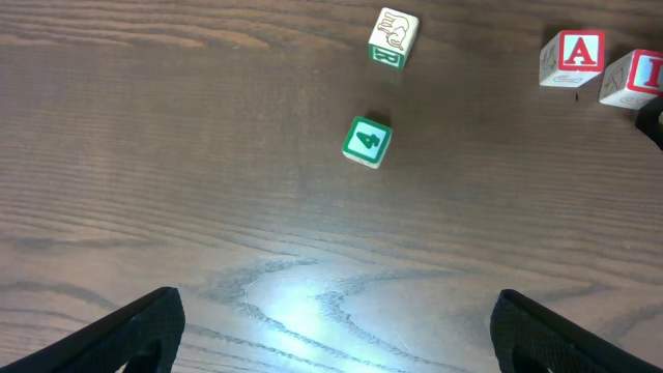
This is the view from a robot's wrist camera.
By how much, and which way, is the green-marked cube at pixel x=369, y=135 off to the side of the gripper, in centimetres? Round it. The side offset from the fingertips to the green-marked cube at pixel x=369, y=135 works out to 3 cm to the right.
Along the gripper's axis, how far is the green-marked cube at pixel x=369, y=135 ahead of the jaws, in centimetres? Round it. The along-axis distance from the fingertips to the green-marked cube at pixel x=369, y=135 works out to 17 cm.
